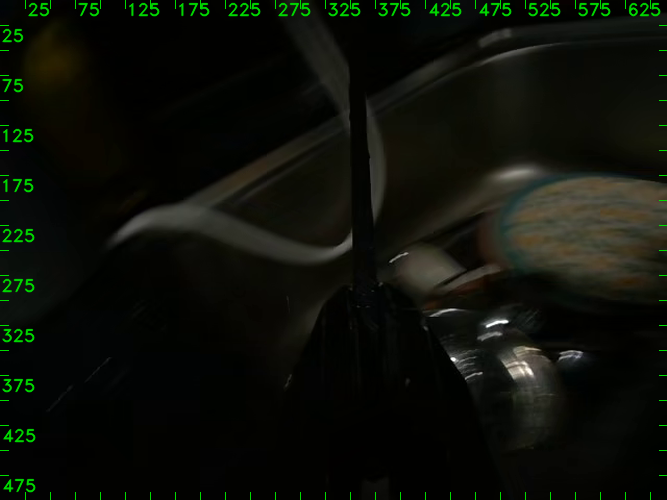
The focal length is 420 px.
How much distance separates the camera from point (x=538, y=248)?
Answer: Its depth is about 44.7 centimetres.
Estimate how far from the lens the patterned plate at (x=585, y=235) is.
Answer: 44.1 centimetres, roughly.
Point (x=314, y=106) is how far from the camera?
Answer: 46.8 centimetres, roughly.
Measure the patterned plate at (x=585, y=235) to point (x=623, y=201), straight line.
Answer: 6.6 centimetres
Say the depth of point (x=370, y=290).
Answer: Point (x=370, y=290) sits about 9.7 centimetres away.
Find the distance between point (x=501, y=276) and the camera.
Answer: The camera is 44.2 centimetres from point (x=501, y=276).
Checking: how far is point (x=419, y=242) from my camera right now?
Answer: Roughly 54.1 centimetres from the viewpoint.
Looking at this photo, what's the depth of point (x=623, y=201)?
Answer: Around 45.6 centimetres.
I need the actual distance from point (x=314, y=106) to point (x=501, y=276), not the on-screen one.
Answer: It comes to 27.7 centimetres.
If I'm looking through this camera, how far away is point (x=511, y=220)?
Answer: It's 48.1 centimetres away.
